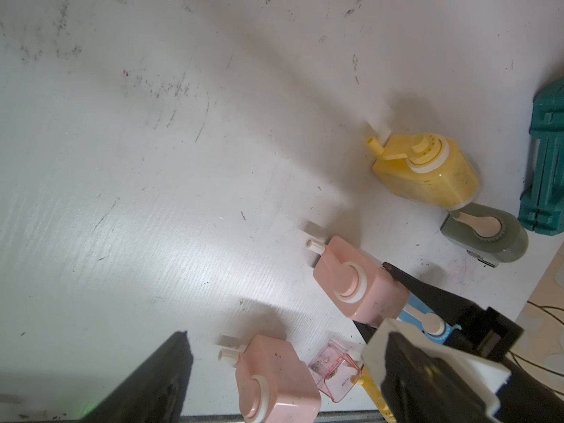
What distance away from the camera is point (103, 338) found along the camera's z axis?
211 millimetres

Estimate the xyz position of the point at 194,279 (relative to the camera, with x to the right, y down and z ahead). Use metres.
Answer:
(-0.083, 0.060, 0.227)

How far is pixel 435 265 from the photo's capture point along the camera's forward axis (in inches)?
14.97

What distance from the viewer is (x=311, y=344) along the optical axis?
0.317 metres

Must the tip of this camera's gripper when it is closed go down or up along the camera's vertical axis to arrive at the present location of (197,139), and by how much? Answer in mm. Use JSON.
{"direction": "up", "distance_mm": 106}

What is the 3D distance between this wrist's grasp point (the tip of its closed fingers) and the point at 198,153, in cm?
15.7

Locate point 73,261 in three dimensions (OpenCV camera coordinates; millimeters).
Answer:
(-161, 36, 186)

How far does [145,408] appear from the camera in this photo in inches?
2.72

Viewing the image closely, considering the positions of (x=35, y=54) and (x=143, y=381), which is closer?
(x=143, y=381)

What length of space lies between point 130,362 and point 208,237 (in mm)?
134

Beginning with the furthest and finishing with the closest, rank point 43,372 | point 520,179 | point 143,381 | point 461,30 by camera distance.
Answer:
point 520,179, point 461,30, point 43,372, point 143,381

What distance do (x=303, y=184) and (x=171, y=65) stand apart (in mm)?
144

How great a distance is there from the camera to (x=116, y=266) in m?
0.198

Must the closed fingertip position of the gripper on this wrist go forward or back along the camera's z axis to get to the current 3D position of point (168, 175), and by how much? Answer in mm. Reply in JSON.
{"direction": "forward", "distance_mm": 98}

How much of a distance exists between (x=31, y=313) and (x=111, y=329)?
5.5 centimetres

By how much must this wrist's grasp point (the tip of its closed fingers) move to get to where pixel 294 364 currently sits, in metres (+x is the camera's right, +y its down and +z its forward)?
(0.011, 0.105, 0.160)

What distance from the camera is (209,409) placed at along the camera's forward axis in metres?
0.280

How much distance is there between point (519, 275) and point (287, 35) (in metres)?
0.688

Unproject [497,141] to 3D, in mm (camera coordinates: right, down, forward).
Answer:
(330, -101, 352)

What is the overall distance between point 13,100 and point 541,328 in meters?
1.039

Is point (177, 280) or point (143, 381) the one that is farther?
point (177, 280)

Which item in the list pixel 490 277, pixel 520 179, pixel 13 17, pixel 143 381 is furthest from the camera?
pixel 490 277

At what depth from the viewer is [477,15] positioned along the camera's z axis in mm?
269

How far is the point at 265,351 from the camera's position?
9.77 inches

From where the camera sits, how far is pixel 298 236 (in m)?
0.259

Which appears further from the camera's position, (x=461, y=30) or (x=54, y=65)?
(x=461, y=30)

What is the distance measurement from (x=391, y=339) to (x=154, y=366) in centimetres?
8.3
